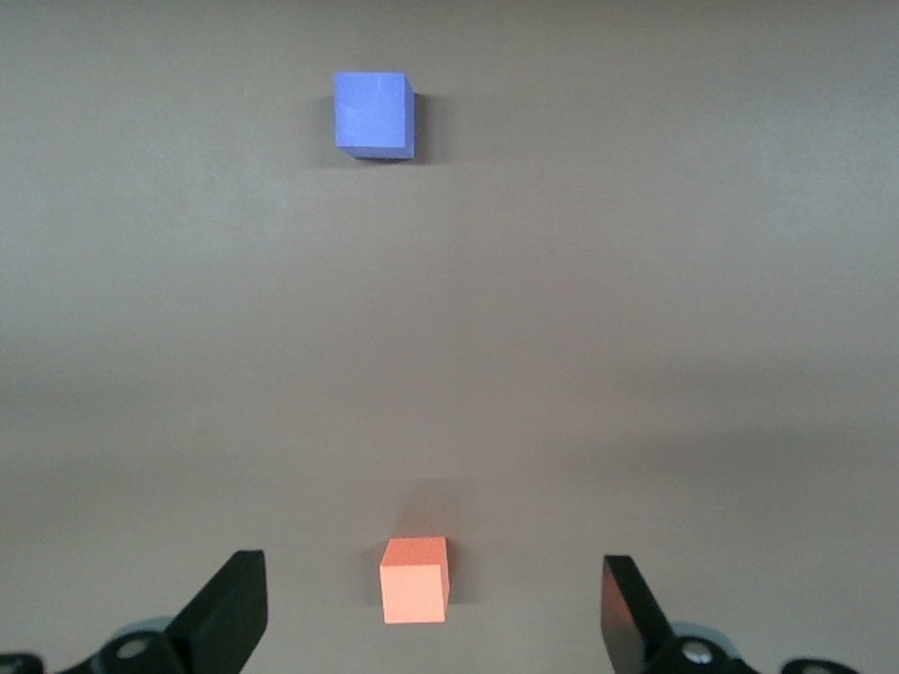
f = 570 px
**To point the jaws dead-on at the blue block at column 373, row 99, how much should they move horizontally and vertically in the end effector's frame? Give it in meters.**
Move 0.072 meters to the left and 0.236 meters up.

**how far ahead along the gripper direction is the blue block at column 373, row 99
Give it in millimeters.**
341 millimeters forward.

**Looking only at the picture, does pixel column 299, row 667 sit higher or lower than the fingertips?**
Pixel column 299, row 667 is lower in the picture.

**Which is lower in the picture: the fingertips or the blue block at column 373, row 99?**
In the picture, the fingertips appear lower than the blue block at column 373, row 99.

